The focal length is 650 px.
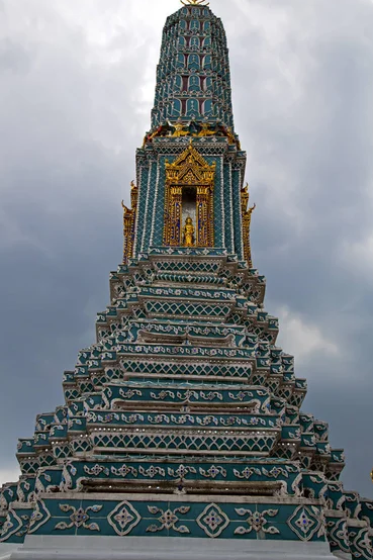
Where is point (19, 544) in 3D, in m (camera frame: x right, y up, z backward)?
(-2.33, -3.70, -9.13)

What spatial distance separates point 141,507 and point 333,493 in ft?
11.4

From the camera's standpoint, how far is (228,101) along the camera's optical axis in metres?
22.7

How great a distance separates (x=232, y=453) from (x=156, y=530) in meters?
2.27

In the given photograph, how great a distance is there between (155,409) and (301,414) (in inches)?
135

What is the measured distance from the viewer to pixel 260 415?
11.2 m

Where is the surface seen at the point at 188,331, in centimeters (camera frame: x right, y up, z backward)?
(4, -107, -1374)

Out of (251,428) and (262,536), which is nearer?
(262,536)

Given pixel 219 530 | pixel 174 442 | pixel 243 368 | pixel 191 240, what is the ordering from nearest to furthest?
pixel 219 530 → pixel 174 442 → pixel 243 368 → pixel 191 240

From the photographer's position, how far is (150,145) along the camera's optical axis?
19.9 metres

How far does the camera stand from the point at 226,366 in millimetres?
12680

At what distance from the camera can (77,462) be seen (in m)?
9.91

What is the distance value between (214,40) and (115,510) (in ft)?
65.0

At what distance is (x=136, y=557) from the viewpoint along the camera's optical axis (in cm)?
825

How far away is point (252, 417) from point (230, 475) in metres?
1.37

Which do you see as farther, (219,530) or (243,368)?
(243,368)

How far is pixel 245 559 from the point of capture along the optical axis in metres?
8.33

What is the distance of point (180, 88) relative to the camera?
22280 millimetres

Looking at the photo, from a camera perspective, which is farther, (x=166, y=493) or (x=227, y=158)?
(x=227, y=158)

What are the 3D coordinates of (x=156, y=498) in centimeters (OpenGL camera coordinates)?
(-42, -305, -912)

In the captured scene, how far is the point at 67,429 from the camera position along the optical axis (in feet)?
38.4

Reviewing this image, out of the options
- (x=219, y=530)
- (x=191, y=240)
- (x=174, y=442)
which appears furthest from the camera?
(x=191, y=240)

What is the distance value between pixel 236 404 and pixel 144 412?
5.61 ft
